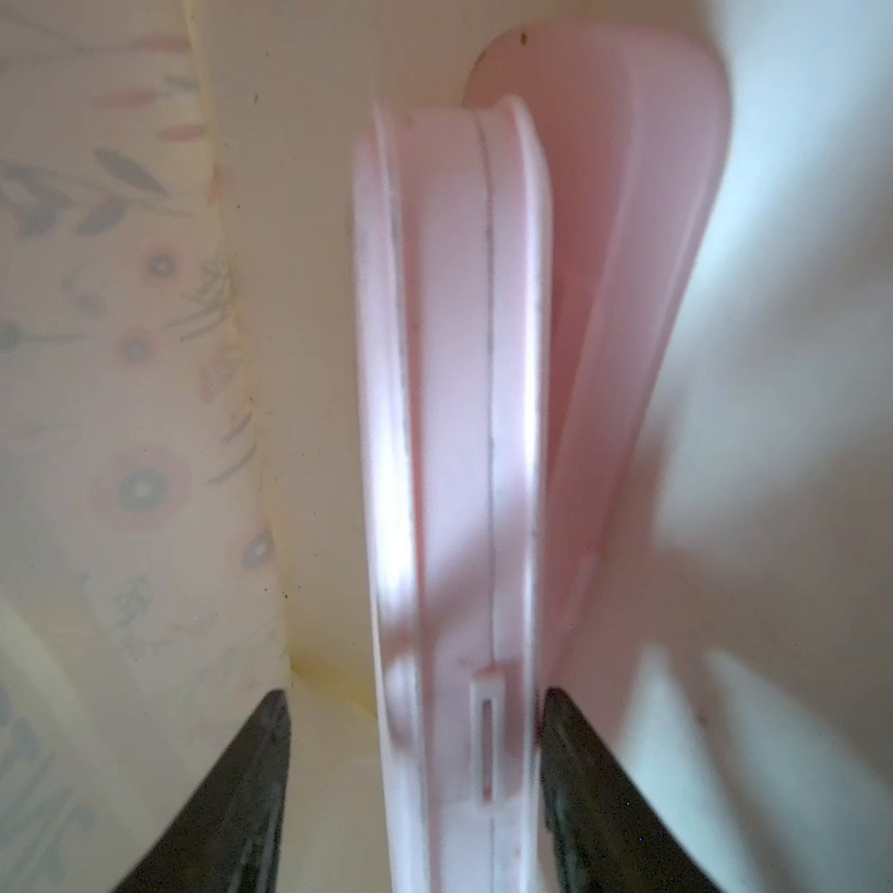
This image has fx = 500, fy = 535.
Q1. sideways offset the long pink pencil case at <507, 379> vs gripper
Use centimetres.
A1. 1.3 centimetres right

